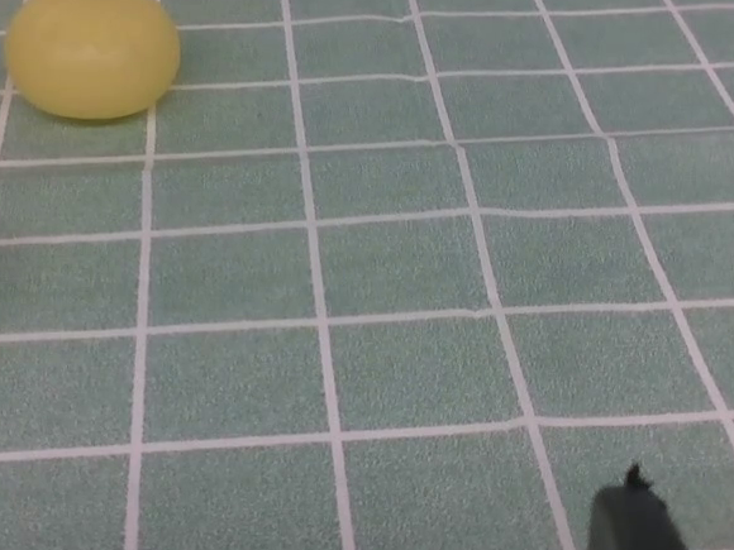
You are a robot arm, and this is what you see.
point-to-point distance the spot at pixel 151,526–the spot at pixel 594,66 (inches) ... 9.1
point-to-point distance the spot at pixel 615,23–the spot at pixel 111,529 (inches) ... 10.5
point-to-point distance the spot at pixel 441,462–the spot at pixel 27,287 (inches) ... 4.9
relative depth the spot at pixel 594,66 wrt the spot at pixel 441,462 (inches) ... 5.2
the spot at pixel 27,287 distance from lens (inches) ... 12.2
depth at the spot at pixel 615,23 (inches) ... 16.6
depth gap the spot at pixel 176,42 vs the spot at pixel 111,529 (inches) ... 4.8
